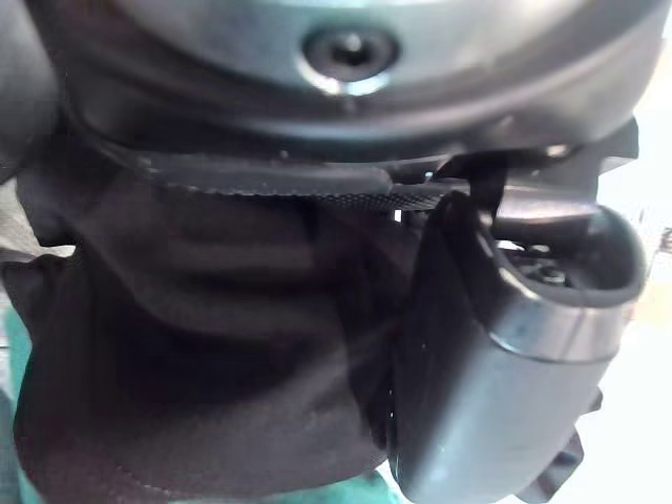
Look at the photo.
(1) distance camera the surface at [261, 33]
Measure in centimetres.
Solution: 3.9 centimetres
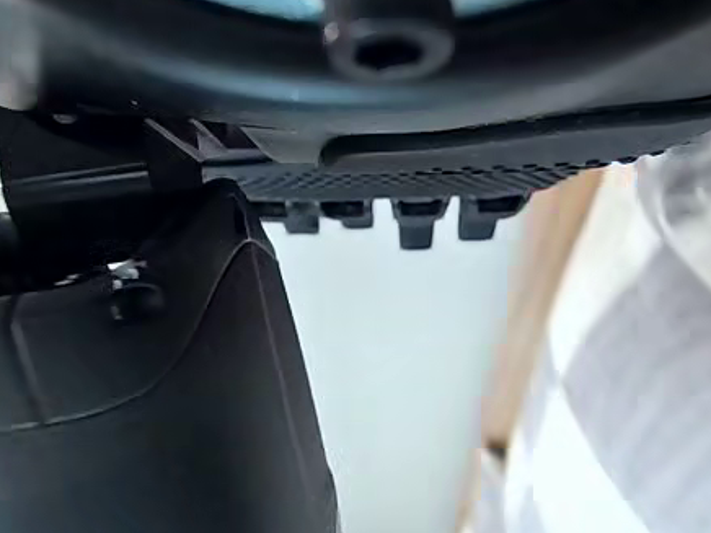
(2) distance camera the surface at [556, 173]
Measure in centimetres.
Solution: 8.3 centimetres
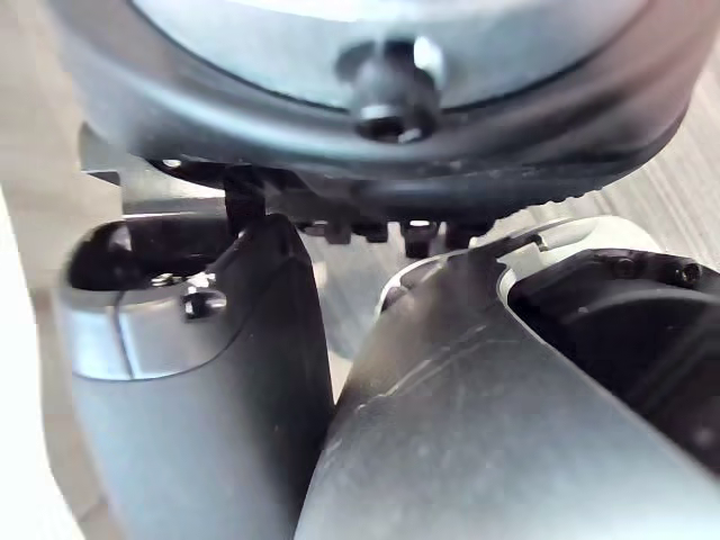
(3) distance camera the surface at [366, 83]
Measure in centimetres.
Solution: 3.5 centimetres
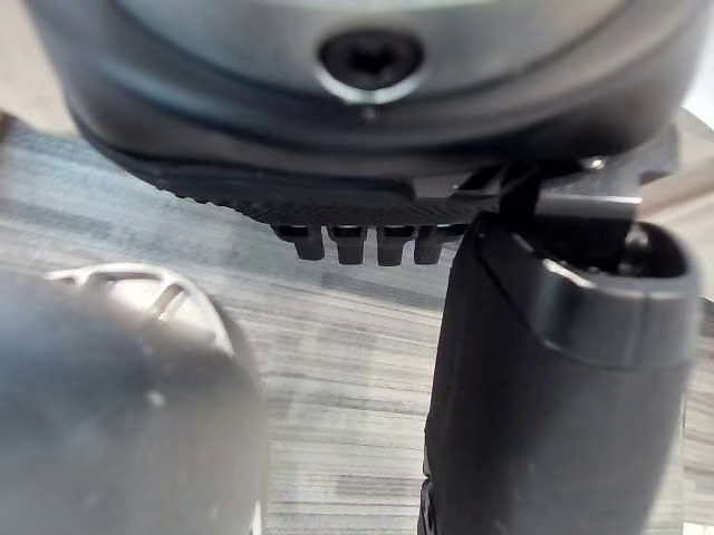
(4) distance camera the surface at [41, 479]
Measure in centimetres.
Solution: 9.3 centimetres
